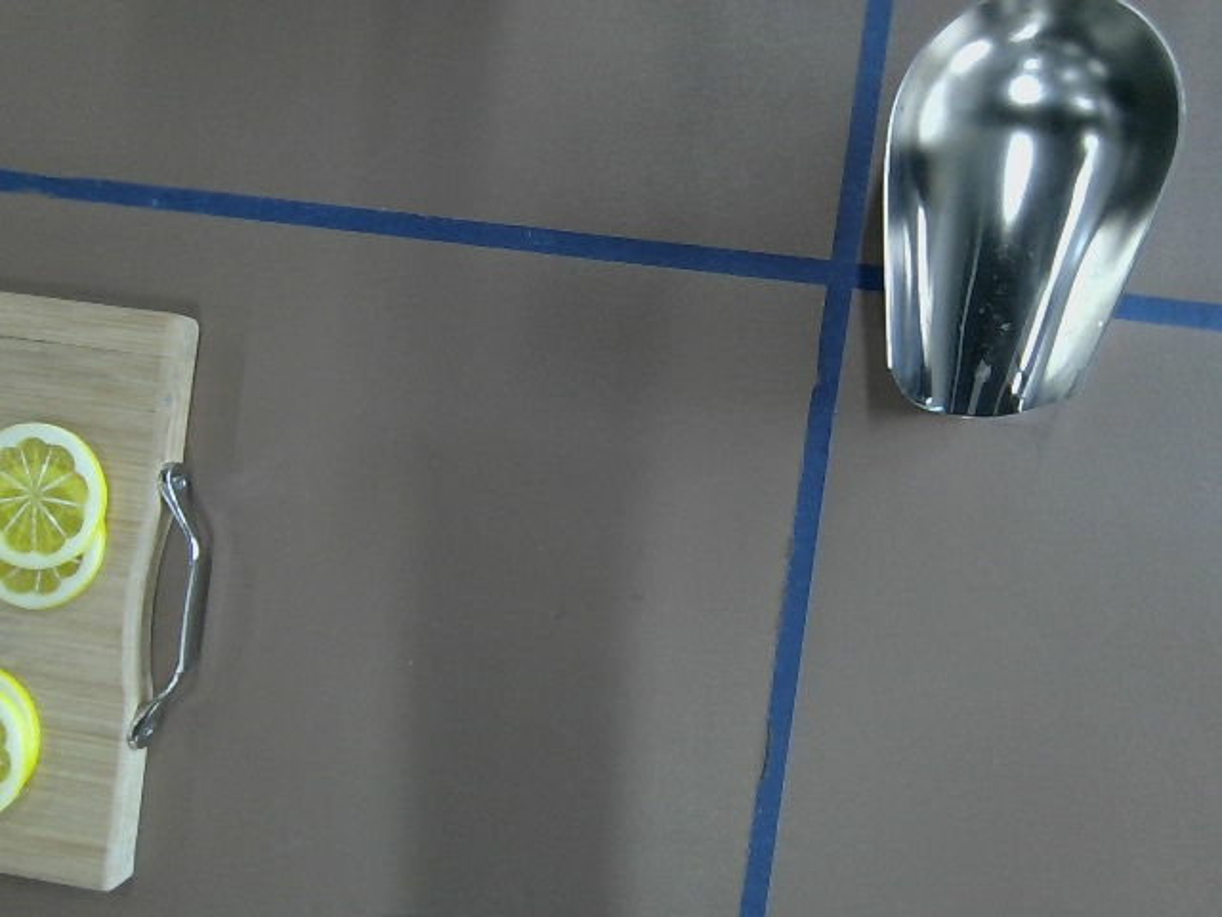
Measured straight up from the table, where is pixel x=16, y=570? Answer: 2.2 cm
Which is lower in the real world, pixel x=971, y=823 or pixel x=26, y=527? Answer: pixel x=971, y=823
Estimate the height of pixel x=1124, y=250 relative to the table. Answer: 3.0 cm
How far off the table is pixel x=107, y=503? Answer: 1.9 cm
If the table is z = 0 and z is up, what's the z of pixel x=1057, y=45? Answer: 4.0 cm
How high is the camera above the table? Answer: 35.4 cm
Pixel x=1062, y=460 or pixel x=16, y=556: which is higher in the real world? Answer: pixel x=16, y=556
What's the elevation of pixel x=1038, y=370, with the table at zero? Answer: 2.0 cm
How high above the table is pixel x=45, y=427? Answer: 2.3 cm
